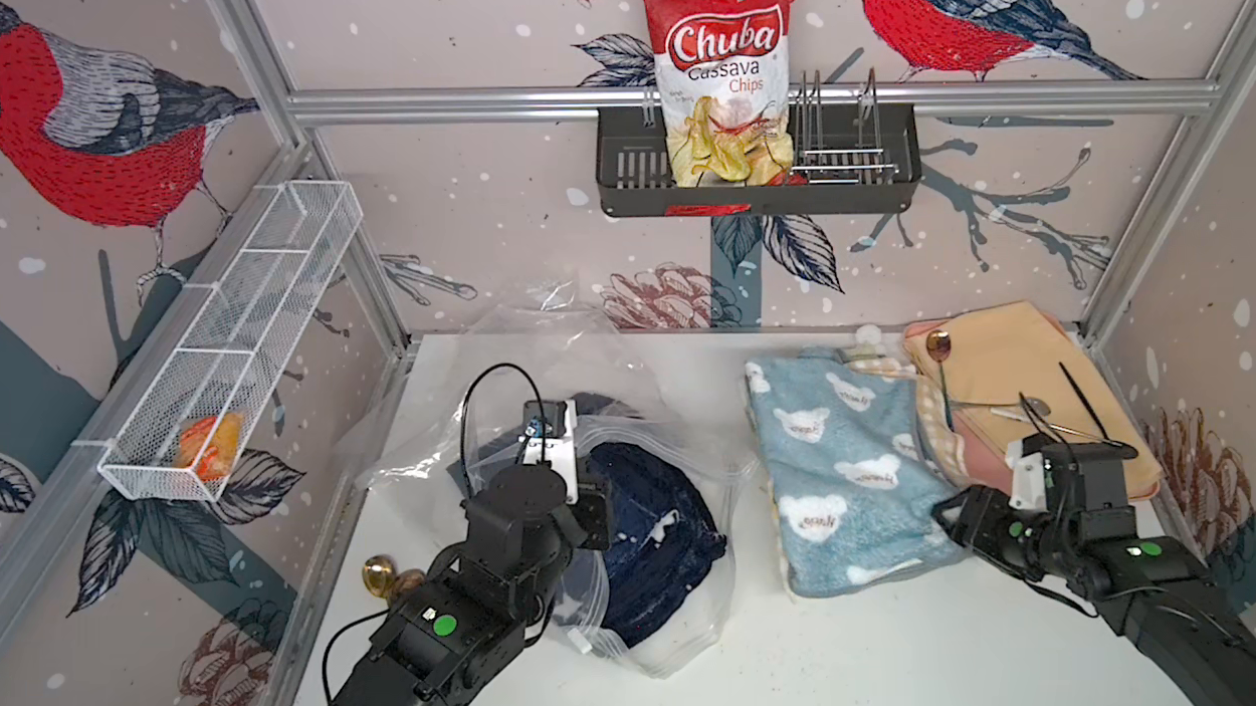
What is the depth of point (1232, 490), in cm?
96.1
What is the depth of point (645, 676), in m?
0.845
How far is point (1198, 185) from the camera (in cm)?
102.2
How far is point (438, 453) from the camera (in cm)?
106.6
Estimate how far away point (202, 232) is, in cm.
84.9
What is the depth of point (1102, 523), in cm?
63.5
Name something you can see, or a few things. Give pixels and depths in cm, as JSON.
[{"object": "white wire mesh basket", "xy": [187, 421], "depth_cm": 72.5}, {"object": "red cassava chips bag", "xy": [718, 40], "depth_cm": 83.1}, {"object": "orange item in basket", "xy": [212, 444], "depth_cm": 67.5}]
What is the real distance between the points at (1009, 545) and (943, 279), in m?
0.619
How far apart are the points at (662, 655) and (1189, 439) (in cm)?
80.2
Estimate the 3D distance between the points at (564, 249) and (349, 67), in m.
0.381
